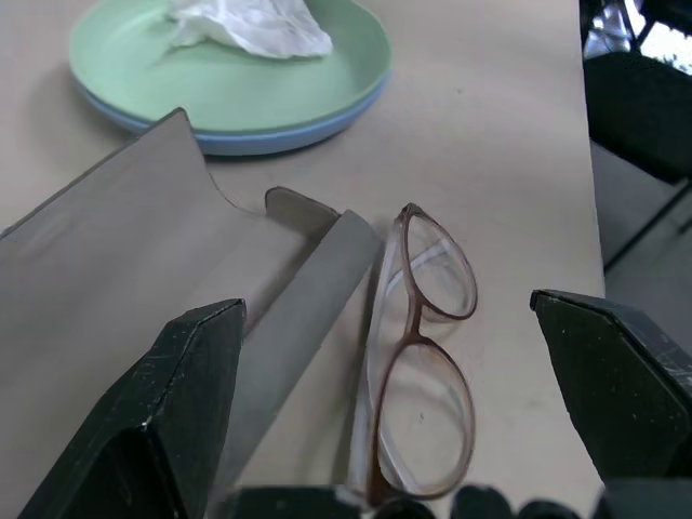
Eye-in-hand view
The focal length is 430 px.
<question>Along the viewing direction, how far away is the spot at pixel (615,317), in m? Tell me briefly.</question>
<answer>It's roughly 0.076 m from the lens.</answer>
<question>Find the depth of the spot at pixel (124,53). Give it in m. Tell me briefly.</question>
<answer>I'd estimate 0.258 m.</answer>
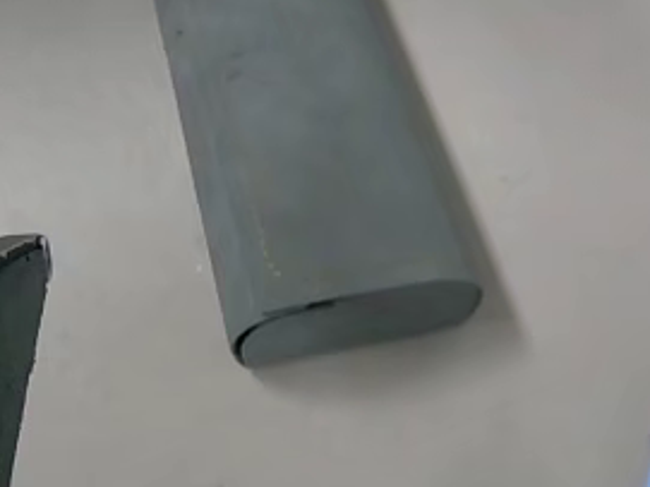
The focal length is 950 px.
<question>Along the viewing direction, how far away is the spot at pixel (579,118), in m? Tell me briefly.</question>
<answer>It's roughly 0.256 m from the lens.</answer>
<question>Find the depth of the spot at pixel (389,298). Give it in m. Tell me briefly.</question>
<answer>I'd estimate 0.218 m.</answer>
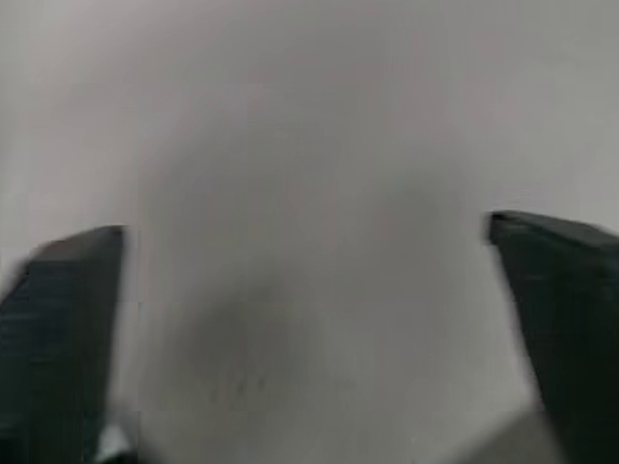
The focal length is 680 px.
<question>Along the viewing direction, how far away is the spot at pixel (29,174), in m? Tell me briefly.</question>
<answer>It's roughly 0.185 m from the lens.</answer>
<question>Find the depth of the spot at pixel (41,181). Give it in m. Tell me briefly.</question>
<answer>I'd estimate 0.184 m.</answer>
